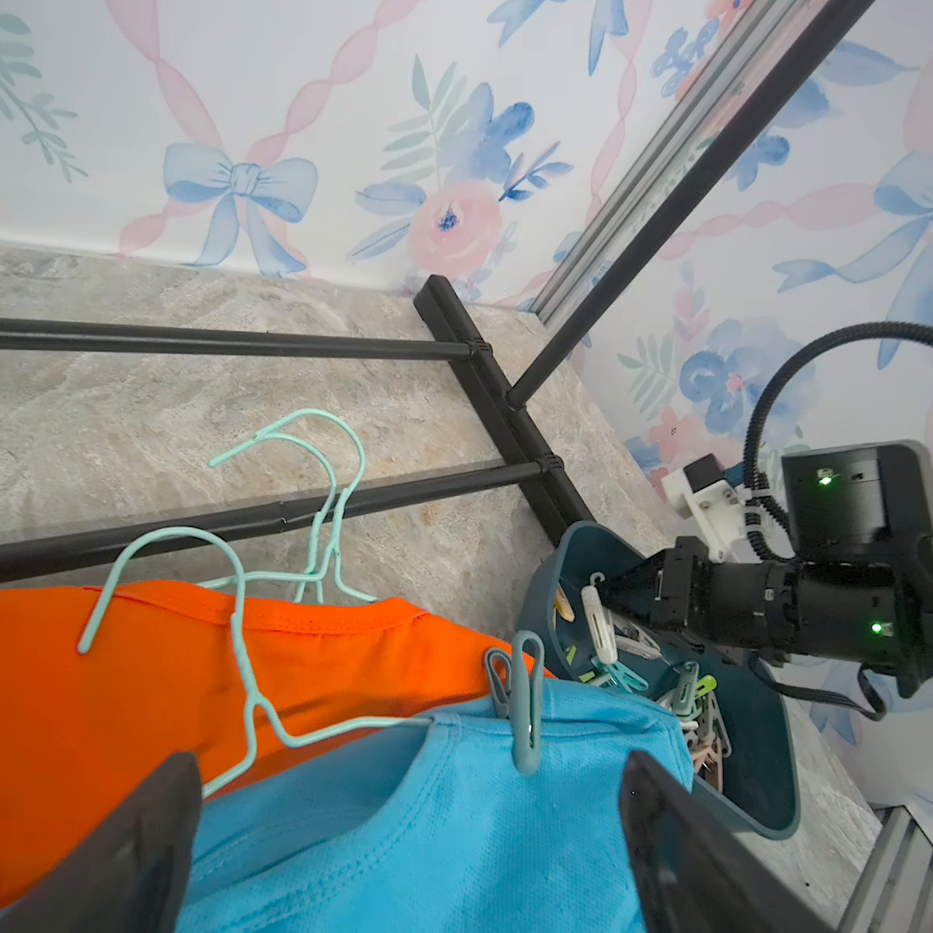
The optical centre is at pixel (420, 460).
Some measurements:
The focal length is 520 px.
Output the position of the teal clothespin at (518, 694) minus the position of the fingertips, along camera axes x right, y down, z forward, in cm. (5.1, 4.9, 15.6)
